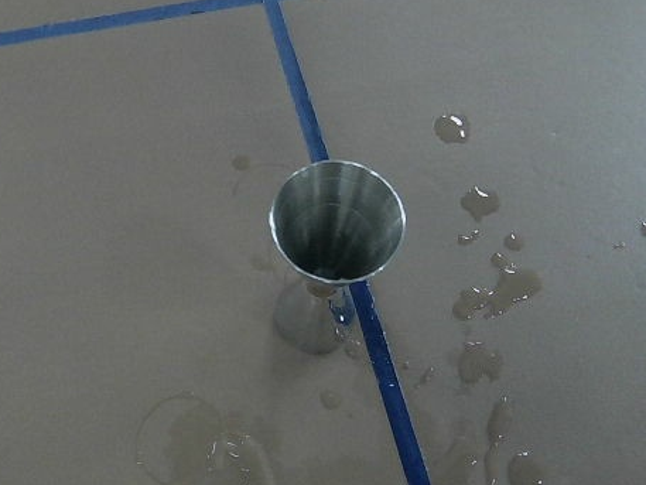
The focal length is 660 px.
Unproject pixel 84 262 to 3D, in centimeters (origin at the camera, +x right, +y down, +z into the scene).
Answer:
(-12.4, 1.0, 34.1)

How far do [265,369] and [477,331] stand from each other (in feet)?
0.366

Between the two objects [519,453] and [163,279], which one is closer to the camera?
[519,453]

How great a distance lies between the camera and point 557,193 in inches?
14.86

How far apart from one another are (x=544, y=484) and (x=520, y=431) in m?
0.026

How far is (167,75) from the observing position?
390 mm

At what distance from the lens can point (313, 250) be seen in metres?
0.279

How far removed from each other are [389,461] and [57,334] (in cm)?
17.5

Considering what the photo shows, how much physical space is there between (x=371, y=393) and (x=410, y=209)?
0.105 metres

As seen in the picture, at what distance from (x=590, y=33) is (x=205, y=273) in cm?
28.8

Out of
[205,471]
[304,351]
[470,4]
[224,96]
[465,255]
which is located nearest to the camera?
[205,471]

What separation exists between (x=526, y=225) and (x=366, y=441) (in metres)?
0.150

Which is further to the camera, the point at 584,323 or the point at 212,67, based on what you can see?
the point at 212,67

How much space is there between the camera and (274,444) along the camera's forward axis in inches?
12.27

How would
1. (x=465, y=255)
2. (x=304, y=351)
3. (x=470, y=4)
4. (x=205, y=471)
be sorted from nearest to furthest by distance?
1. (x=205, y=471)
2. (x=304, y=351)
3. (x=465, y=255)
4. (x=470, y=4)

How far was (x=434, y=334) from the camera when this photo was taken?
0.339 m

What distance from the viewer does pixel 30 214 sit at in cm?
35.0

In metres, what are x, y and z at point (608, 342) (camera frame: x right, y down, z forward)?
(0.150, 0.053, 0.344)

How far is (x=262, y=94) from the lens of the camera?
1.279 ft

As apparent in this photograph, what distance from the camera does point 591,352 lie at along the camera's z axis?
341 mm

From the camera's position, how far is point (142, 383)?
12.54 inches

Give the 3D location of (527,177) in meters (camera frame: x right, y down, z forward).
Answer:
(0.118, -0.037, 0.380)

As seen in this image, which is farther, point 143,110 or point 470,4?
point 470,4
